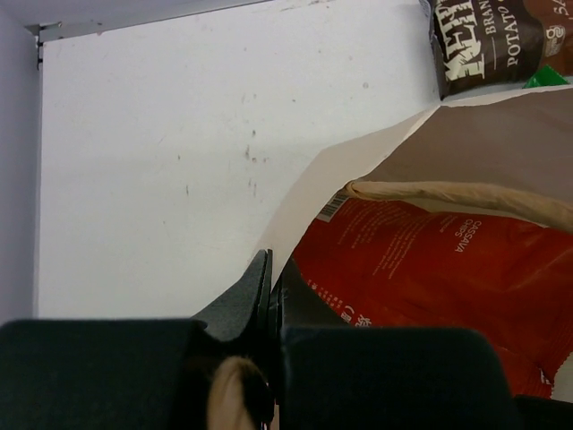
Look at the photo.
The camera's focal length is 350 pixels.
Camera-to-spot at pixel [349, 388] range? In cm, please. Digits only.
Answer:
3.4
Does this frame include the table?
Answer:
yes
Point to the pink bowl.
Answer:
not visible
